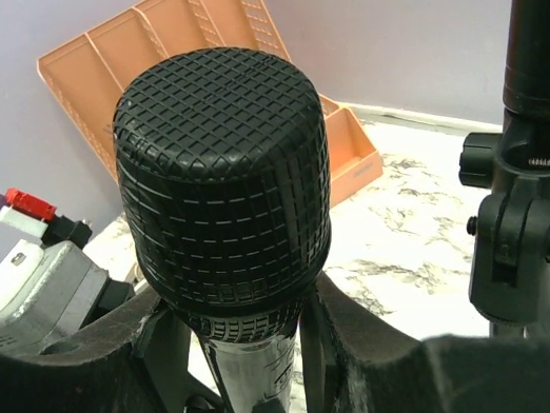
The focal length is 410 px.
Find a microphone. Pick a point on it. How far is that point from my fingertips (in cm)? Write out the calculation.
Where the fingertips would meet: at (251, 268), depth: about 14.9 cm
Microphone: at (218, 129), depth: about 7.3 cm
Ahead = object depth - fingertip depth = 7.3 - 14.9 = -7.6 cm
Right of the fingertips: about -0.3 cm
Down from the fingertips: about -3.4 cm
Straight-line distance = sqrt(ahead^2 + right^2 + down^2) = sqrt((-7.6)^2 + (-0.3)^2 + (-3.4)^2) = 8.3 cm
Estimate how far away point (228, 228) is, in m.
0.07
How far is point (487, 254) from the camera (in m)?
0.10
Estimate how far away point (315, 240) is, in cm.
8.9
